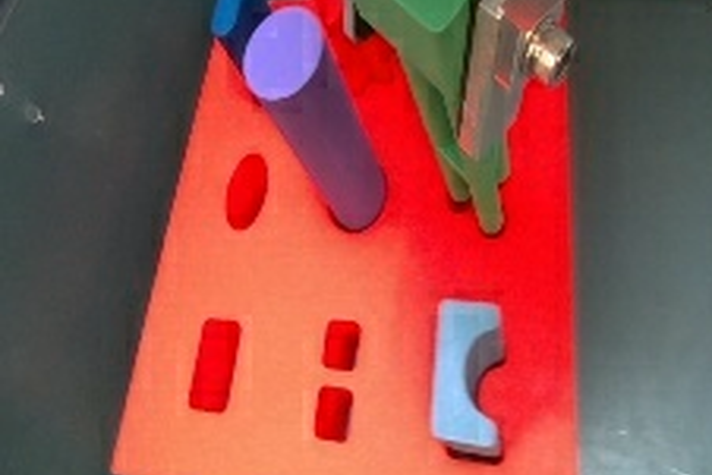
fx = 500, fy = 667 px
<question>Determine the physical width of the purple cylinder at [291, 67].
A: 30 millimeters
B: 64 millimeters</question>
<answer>A</answer>
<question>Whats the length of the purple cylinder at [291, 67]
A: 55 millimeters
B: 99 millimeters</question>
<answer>B</answer>
